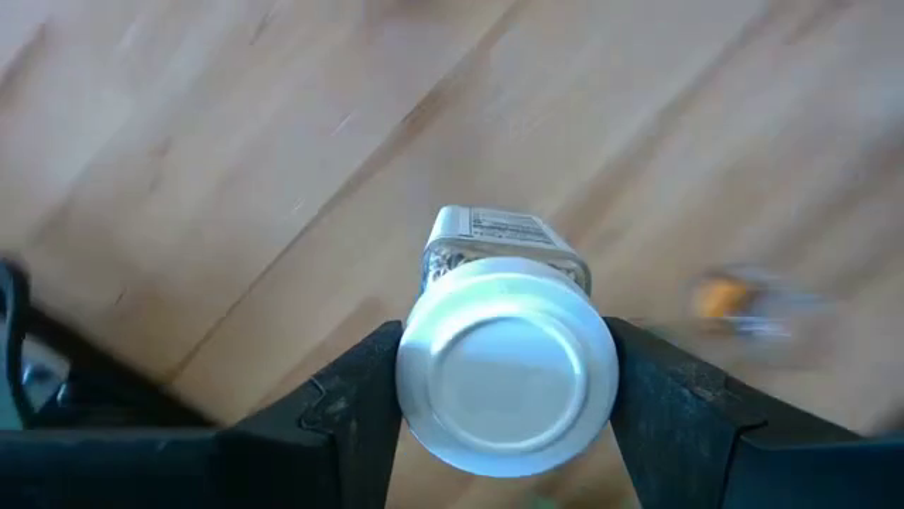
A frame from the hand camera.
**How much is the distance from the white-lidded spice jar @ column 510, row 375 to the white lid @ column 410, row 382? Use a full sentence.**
The distance from the white-lidded spice jar @ column 510, row 375 to the white lid @ column 410, row 382 is 1.9 centimeters.

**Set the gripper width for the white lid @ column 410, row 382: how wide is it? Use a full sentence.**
Side to side, the width of the white lid @ column 410, row 382 is about 4.2 centimeters.

